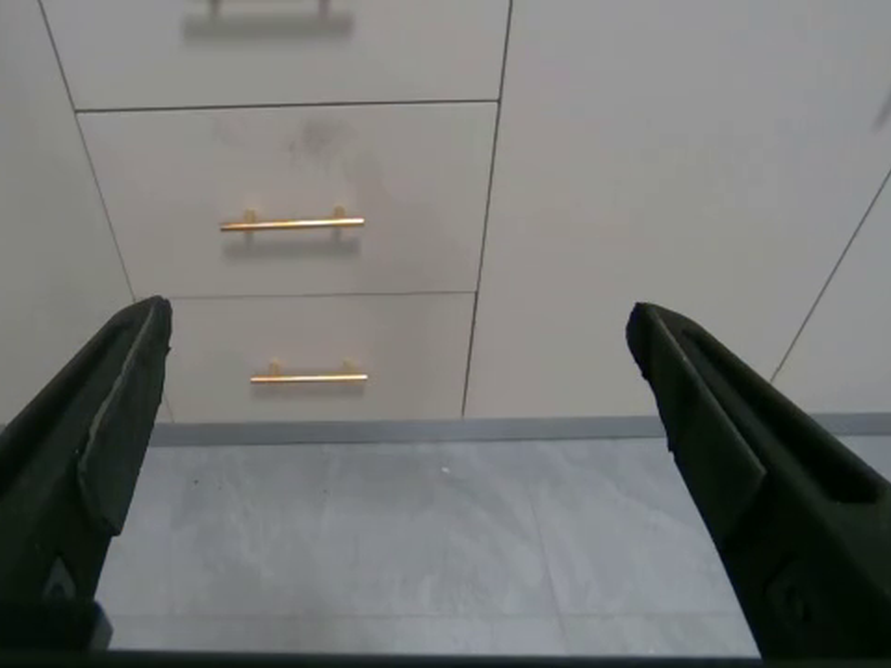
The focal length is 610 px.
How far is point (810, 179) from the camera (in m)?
0.619
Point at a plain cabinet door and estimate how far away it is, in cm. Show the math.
Location: (659, 205)
Endpoints: (492, 208), (865, 208)
Span in pixels = 865 − 492 = 373 px
True span ≈ 40.3 cm
Depth = focal length × true span / span in pixels = 610 × 40.3 / 373 = 65.9 cm
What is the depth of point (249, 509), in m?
0.850
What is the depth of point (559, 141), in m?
0.584
